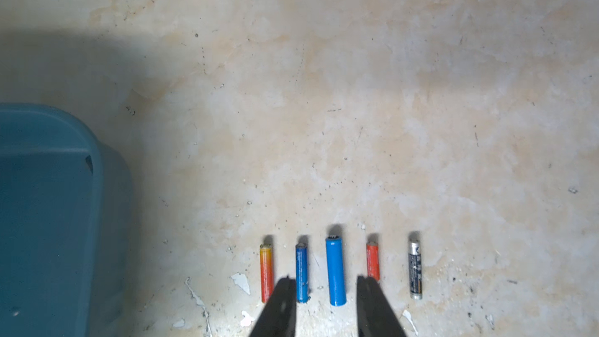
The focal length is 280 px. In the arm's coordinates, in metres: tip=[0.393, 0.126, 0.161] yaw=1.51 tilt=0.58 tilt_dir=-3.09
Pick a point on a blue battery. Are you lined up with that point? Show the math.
Blue battery: at (335, 240)
Going straight down, the gripper lands at: (327, 218)
Gap right in the image ≈ 0.007 m
Gap up in the image ≈ -0.015 m
Image right, in the arm's axes = (cos(yaw), sin(yaw)) = (cos(1.51), sin(1.51)) = (0.061, 0.998)
Image up, in the arm's axes = (-sin(yaw), cos(yaw)) = (-0.998, 0.061)
Move = gap right * image right + gap up * image up = 0.007 * (0.061, 0.998) + (-0.015) * (-0.998, 0.061) = (0.015, 0.006) m
New position = tip + move = (0.393, 0.126) + (0.015, 0.006) = (0.408, 0.132) m
Length of the move = sqrt(0.015^2 + 0.006^2) = 0.016 m
Lined up (within 0.02 m)? 0.016 < 0.02, so yes
